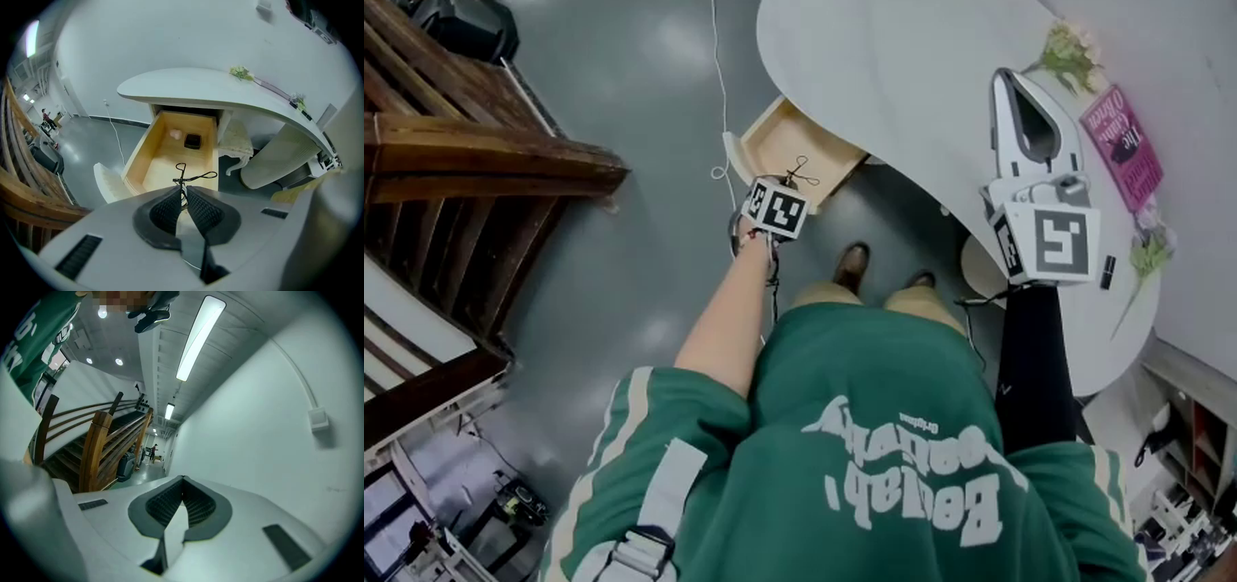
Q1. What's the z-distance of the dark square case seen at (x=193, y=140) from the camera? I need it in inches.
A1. 13.3 inches

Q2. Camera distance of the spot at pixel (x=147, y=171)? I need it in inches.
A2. 11.0 inches

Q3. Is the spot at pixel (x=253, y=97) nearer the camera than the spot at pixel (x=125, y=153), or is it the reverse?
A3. the spot at pixel (x=253, y=97)

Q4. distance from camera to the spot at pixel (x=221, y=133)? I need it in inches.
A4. 14.0 inches

